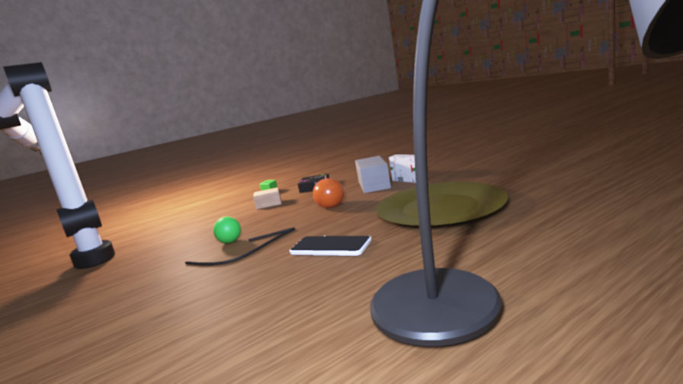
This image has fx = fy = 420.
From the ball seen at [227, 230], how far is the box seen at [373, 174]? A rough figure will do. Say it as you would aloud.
thirty-nine centimetres
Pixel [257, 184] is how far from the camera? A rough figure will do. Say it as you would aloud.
one hundred thirty-nine centimetres
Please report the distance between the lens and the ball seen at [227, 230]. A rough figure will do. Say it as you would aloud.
eighty-six centimetres
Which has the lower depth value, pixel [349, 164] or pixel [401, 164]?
pixel [401, 164]
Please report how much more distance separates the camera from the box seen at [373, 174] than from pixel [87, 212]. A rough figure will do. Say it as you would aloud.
seventeen centimetres
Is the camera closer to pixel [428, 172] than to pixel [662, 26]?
no
